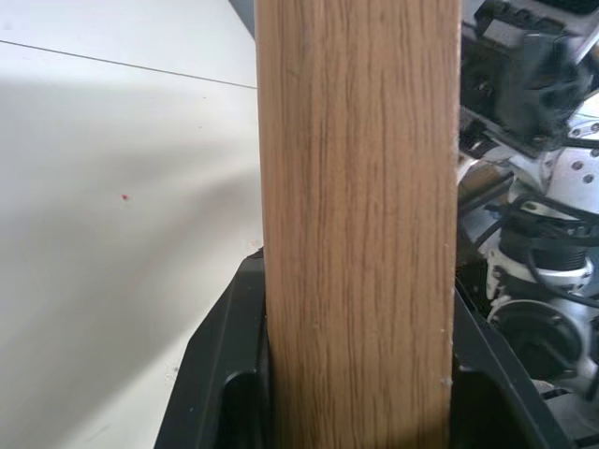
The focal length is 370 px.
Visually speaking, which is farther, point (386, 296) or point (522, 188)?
point (522, 188)

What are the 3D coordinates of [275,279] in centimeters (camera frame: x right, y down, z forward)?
(-0.4, 0.9, 6.2)

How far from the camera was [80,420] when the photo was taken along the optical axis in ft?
0.502

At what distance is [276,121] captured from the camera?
61 mm

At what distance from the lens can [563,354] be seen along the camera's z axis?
25.7cm

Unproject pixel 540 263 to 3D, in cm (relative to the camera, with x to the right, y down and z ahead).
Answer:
(16.8, 2.6, 25.5)

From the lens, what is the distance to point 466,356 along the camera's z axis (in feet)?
0.202

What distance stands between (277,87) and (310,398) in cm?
5.2

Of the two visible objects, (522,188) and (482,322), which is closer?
(482,322)

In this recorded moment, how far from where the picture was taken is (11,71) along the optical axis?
0.232 meters

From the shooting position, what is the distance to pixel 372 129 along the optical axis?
2.30 inches

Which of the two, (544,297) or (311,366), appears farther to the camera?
(544,297)

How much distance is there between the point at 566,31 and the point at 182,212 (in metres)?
0.239

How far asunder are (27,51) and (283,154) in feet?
0.936

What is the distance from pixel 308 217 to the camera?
60 millimetres

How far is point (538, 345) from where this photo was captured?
0.859 feet

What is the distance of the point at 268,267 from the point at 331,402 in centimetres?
2.5

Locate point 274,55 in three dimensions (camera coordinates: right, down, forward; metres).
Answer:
(-0.004, -0.028, 0.060)

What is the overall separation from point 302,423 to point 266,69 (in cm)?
6.0

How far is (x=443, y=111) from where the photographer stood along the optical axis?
0.058 metres

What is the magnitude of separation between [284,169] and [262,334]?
0.029 metres
